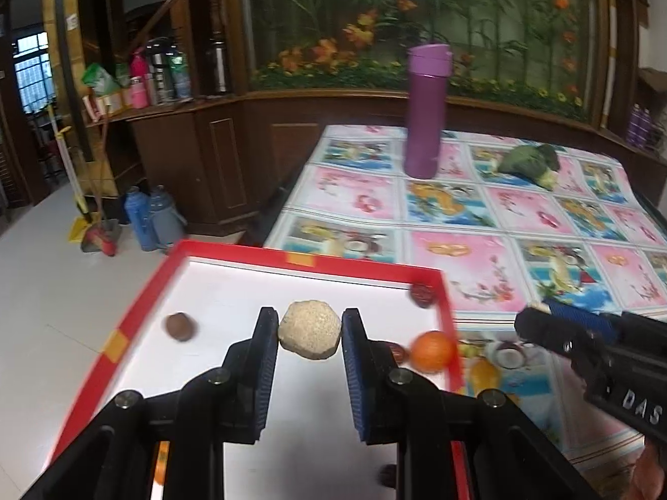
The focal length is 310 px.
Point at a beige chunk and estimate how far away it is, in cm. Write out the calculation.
Position in the image: (311, 326)
Endpoints: (300, 355), (323, 302)
Size in the image = √((323 - 300)² + (355 - 302)²) = 58 px
Physical size ≈ 2.4 cm
Distance = focal length · physical size / size in the image = 310 · 2.4 / 58 = 12.8 cm
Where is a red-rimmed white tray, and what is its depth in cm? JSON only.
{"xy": [305, 488], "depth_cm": 14.6}
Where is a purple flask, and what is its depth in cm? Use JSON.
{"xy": [429, 64], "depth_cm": 38.0}
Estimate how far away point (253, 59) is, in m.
1.309
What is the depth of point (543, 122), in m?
1.052
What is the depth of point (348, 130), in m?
0.659
